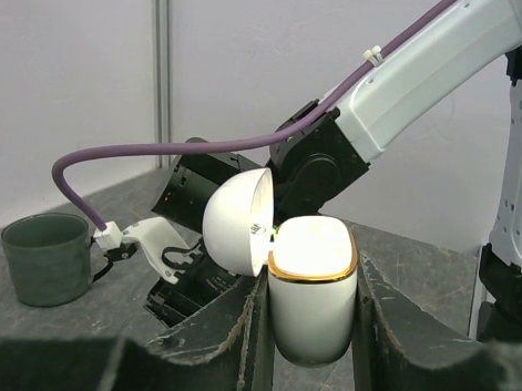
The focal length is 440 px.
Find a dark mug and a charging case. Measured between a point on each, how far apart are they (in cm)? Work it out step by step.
Dark mug: pixel (52, 276), depth ≈ 50.5 cm
Charging case: pixel (308, 255), depth ≈ 10.7 cm
Offset across the image ≈ 32.0 cm
Depth offset = 50.5 - 10.7 = 39.8 cm
Total distance = √(offset across the image² + depth offset²) = √(32.0² + 39.8²) = 51.1 cm
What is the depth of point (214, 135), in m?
0.955
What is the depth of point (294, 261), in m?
0.104
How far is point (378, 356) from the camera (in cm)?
7.6
